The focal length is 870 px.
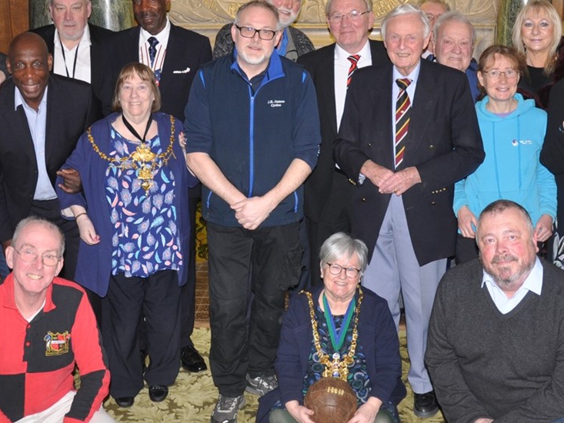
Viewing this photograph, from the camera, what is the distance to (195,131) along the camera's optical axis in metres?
3.84

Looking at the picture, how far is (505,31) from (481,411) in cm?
449

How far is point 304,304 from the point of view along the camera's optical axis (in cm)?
345

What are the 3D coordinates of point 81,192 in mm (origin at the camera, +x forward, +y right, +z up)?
(4030, -922, 87)

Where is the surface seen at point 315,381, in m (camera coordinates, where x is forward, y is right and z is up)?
(3.46, 0.13, -0.67)

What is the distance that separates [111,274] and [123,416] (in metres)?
0.70

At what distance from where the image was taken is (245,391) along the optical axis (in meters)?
4.35

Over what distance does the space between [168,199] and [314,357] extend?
1.03m

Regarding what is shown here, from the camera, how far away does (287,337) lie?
3432 mm

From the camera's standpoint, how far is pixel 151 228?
3.95m

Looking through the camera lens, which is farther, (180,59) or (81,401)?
(180,59)

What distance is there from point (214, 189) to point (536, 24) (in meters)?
1.88

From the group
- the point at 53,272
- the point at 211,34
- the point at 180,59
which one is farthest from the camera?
the point at 211,34

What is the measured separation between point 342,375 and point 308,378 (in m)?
0.14

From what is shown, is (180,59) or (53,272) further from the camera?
(180,59)

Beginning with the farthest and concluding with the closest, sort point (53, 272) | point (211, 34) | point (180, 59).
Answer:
point (211, 34)
point (180, 59)
point (53, 272)

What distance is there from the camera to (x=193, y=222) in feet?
14.1

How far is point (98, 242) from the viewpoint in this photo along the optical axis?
3.93 m

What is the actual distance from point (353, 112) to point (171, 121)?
83 centimetres

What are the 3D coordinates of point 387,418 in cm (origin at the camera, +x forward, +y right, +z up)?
(339, 41, -80)

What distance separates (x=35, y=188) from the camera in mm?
4128

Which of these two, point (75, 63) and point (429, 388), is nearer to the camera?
point (429, 388)

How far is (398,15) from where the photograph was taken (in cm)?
386
